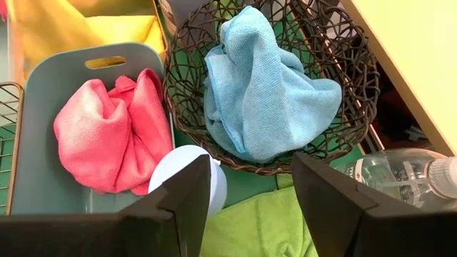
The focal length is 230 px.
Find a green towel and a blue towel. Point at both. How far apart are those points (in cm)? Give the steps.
Green towel: pixel (258, 228), depth: about 36.2 cm
Blue towel: pixel (272, 107), depth: about 25.0 cm
Offset in the image plane: about 17.8 cm
Depth offset = 36.2 - 25.0 = 11.2 cm
Straight-line distance = sqrt(offset in the image plane^2 + depth offset^2) = sqrt(17.8^2 + 11.2^2) = 21.0 cm
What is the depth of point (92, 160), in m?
0.317
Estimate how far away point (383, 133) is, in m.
0.943
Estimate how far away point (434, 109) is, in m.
0.414
